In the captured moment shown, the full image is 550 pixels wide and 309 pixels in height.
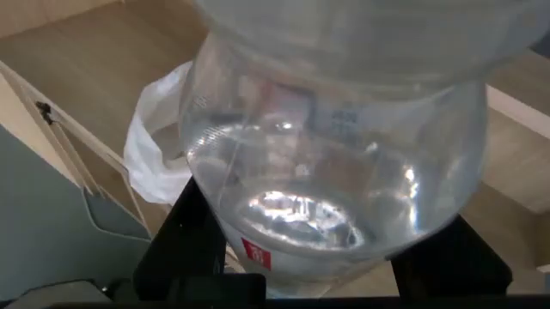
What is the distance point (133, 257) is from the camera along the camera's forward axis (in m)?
1.056

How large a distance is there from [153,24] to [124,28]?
0.249 feet

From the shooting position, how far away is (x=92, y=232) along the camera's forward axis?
42.41 inches

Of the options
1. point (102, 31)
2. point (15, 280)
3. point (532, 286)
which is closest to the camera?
point (532, 286)

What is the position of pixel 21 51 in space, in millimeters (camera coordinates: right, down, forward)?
(-557, -226, 601)

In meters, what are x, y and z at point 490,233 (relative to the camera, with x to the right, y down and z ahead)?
(0.439, 0.164, 0.558)

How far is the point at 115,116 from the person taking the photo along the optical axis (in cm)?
55.2

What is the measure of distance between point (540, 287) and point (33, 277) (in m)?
1.416

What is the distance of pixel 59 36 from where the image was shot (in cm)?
65.2

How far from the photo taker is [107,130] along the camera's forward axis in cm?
52.9

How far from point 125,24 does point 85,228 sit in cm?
81.1

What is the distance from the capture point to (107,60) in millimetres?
640

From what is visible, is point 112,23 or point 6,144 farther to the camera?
point 6,144

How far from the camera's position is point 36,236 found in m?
1.030

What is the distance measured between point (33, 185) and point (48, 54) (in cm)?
80.5

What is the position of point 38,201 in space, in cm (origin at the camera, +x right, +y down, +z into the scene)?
(-95.4, 19.3, 110.5)

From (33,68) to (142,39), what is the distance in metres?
0.241

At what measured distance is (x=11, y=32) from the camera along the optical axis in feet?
2.029

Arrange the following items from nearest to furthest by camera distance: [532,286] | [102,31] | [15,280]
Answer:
[532,286] < [102,31] < [15,280]

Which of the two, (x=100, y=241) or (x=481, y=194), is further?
(x=100, y=241)

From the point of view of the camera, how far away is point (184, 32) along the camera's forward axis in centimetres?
76.1

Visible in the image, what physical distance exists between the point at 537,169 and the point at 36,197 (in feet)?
5.269

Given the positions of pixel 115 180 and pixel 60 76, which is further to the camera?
pixel 115 180
